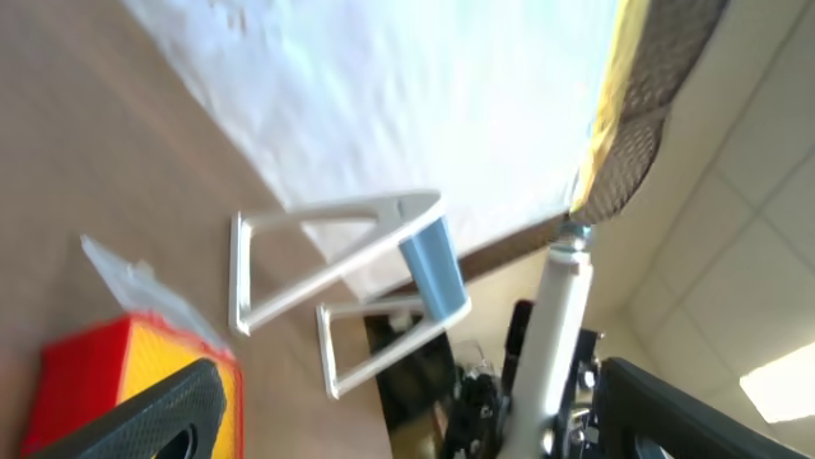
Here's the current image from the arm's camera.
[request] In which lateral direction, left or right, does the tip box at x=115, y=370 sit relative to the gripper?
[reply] Left.
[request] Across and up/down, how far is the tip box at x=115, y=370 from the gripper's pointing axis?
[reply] Left: 0.166 metres, down: 0.098 metres.
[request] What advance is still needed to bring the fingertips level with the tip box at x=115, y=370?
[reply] Approximately 0.090 metres.
